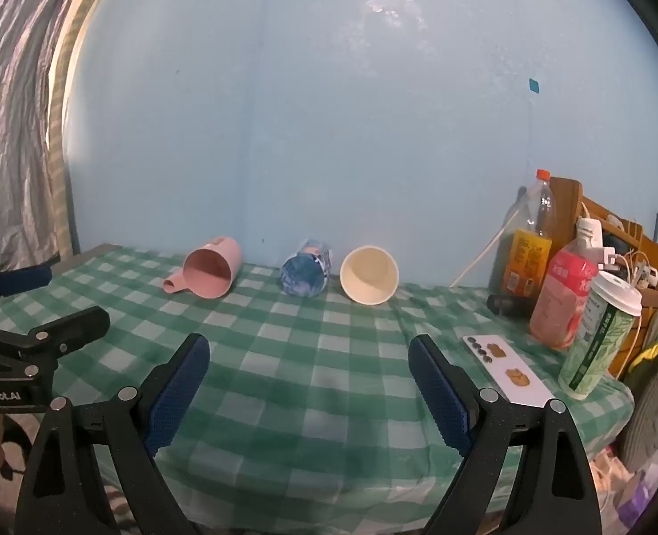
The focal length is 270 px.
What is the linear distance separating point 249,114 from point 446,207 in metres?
0.401

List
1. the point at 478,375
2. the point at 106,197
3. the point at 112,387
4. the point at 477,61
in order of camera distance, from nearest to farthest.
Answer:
the point at 112,387, the point at 478,375, the point at 477,61, the point at 106,197

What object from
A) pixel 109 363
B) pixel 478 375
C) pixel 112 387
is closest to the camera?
pixel 112 387

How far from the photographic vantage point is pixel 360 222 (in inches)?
19.06

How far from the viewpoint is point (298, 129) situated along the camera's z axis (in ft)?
1.418

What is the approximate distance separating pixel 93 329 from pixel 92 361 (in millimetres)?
154

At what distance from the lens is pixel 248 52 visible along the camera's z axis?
37.9 cm

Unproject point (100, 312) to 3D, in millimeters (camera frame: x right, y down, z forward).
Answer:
(-122, 25, 107)

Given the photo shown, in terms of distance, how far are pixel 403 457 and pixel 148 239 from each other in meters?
0.594

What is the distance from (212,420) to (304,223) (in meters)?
0.374

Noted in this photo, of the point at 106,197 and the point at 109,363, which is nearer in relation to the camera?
the point at 109,363

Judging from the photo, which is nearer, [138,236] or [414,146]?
[414,146]

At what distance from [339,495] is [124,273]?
1.504 ft

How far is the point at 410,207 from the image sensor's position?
0.473 m

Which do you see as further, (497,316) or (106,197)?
(106,197)

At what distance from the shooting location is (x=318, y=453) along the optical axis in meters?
0.163

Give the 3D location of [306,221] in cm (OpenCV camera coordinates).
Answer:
(-3.9, -8.2, 48.6)

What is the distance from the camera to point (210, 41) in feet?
1.194

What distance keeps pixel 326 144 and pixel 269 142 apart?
10.2 cm

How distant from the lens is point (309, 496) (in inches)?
5.04

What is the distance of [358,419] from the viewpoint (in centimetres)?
19.9

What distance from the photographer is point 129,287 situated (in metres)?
0.336

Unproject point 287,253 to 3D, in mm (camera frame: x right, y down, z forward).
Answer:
(-76, -27, 504)
